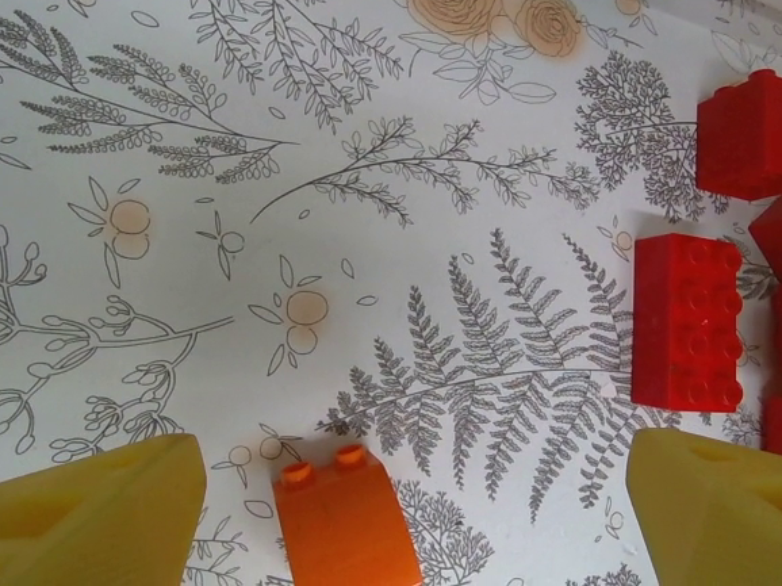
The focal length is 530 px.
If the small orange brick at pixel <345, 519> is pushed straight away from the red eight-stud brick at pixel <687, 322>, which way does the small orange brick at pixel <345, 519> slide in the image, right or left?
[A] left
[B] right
A
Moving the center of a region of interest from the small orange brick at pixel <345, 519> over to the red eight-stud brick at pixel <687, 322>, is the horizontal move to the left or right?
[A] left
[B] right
B
